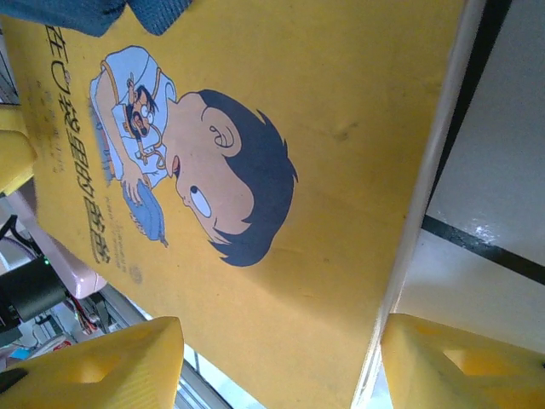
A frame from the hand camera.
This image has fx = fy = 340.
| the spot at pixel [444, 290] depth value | 8 centimeters |
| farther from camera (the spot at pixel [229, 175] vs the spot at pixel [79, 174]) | The spot at pixel [79, 174] |
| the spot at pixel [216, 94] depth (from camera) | 9 centimeters |
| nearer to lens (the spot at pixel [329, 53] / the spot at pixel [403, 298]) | The spot at pixel [329, 53] |
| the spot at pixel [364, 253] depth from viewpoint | 8 centimeters |
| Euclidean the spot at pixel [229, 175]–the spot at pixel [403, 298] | 6 centimeters |
